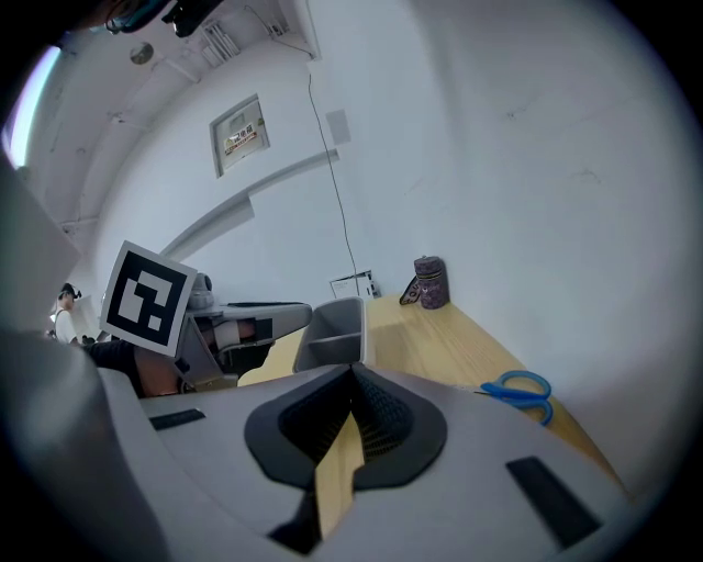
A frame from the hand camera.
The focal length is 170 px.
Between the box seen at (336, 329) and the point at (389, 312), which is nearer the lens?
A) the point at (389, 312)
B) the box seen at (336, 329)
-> B
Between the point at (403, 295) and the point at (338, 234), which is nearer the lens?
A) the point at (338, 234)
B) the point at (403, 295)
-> B
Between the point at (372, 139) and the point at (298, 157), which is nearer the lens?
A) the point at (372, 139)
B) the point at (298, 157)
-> A
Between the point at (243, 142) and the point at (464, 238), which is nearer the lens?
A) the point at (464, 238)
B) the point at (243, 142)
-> A
